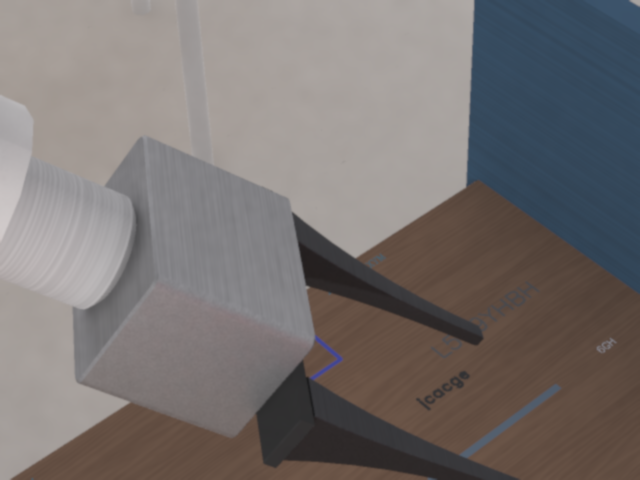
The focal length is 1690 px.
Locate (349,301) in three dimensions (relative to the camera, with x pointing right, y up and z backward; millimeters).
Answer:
(19, -40, -1110)

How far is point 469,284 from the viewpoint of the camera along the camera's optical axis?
1.118 meters

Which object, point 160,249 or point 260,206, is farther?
point 260,206

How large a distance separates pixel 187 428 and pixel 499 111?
29.9 centimetres

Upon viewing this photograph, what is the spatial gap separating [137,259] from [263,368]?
0.186 feet

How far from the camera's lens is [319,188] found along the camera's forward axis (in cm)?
225.0

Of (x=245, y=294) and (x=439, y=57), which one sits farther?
(x=439, y=57)

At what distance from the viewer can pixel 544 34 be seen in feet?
3.452

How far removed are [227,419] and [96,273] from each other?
0.232 ft

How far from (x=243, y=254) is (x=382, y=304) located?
0.105 metres

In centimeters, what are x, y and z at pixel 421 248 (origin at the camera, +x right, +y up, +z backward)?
(6.9, -0.6, -114.3)

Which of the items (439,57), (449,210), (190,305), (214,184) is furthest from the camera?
(439,57)

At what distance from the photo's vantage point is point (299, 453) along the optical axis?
22.70 inches

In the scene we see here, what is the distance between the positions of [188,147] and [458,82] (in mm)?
397

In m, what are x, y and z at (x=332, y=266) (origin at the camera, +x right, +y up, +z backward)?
(0.005, -0.010, -0.652)

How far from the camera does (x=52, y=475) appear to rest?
3.333 feet

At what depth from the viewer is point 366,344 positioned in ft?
3.554

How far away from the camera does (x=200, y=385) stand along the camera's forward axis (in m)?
0.573

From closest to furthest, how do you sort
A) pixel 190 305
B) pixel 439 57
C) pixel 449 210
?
pixel 190 305, pixel 449 210, pixel 439 57

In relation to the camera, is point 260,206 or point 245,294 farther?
point 260,206

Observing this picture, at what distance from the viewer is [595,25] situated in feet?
3.313

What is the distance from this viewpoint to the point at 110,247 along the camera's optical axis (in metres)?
0.560

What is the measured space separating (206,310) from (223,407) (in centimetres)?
4.6
